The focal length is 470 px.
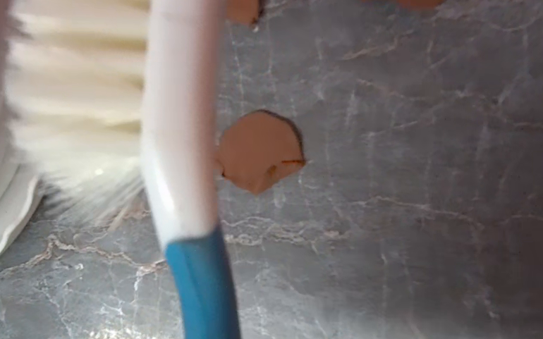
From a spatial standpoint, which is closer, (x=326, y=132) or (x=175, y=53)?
(x=175, y=53)

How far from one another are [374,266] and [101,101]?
0.13m

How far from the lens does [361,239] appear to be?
186 mm

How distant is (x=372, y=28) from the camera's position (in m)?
0.19

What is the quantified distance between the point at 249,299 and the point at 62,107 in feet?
0.41

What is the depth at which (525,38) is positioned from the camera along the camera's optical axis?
0.593ft

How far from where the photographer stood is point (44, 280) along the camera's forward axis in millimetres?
212

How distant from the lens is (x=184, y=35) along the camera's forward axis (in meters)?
0.08

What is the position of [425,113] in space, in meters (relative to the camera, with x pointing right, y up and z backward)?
(0.055, 0.018, -0.185)

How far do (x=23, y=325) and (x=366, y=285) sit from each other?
6.38 inches

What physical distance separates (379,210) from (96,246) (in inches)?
4.89

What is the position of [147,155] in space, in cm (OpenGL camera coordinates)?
(-2.1, 0.2, -7.7)

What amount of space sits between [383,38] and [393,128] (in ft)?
0.10

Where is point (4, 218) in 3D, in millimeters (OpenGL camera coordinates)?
(-117, -20, -195)

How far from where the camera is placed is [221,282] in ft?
0.24

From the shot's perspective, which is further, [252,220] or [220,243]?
[252,220]

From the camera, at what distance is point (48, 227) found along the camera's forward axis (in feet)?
0.70

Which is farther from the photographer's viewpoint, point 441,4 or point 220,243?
point 441,4

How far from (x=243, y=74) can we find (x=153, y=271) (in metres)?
0.09

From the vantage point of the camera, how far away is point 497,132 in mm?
180

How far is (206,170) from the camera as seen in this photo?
0.08 m
